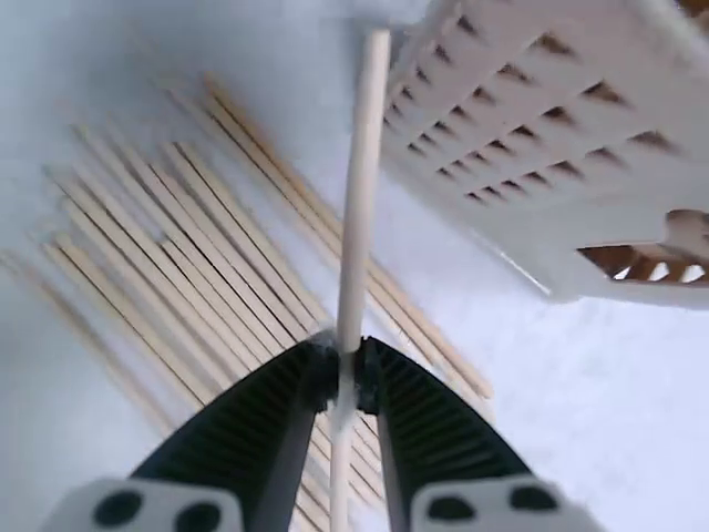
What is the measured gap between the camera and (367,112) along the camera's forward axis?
4.86 inches

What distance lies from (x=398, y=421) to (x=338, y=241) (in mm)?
130

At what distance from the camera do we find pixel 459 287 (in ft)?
0.773

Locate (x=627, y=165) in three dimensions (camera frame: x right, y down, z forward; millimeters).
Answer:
(64, -25, 123)

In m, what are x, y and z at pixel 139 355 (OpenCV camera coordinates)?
(-0.094, 0.037, 0.208)

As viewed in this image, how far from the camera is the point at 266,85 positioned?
0.215 meters

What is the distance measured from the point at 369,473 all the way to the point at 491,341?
0.083m

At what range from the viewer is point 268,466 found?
0.087 meters

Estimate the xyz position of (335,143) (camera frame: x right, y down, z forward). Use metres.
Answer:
(-0.013, -0.054, 0.221)

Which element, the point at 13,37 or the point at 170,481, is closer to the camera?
the point at 170,481

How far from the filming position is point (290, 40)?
21.6cm

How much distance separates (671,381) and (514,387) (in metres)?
0.087

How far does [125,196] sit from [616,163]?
0.180 meters

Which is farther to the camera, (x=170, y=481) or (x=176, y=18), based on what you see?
(x=176, y=18)

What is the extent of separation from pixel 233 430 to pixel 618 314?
0.717ft

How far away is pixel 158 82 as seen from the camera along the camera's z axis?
0.675ft

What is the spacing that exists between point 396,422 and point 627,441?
207 mm

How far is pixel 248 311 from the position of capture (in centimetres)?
21.5

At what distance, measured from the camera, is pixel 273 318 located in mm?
217

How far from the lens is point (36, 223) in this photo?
0.655ft
